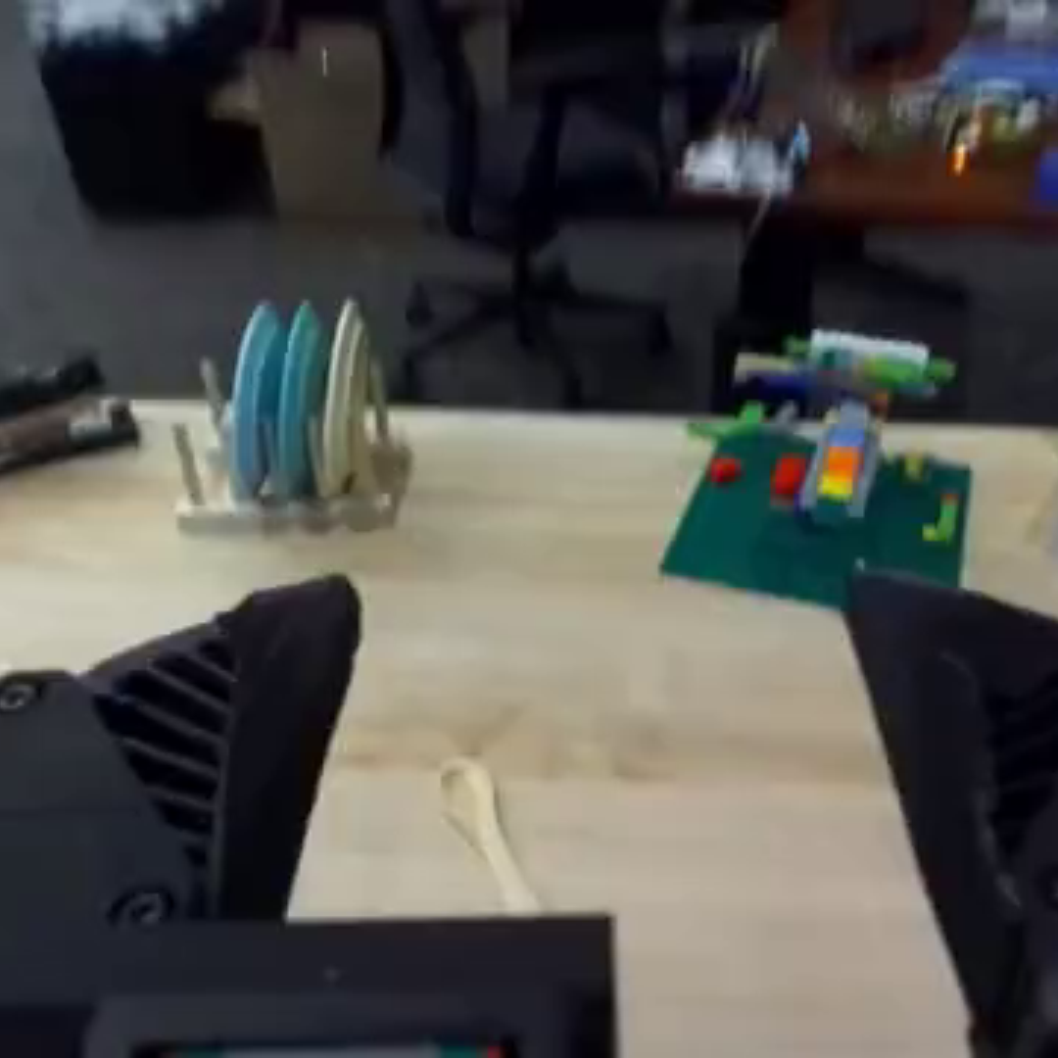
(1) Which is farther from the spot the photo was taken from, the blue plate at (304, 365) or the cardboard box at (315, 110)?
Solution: cardboard box
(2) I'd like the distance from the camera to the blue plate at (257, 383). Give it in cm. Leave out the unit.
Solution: 57.8
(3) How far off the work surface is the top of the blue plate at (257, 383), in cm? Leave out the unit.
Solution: 11.2
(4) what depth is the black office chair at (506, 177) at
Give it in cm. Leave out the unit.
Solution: 217.3
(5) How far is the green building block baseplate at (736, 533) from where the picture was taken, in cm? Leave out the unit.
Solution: 62.7
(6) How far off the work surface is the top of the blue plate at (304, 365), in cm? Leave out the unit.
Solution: 11.4
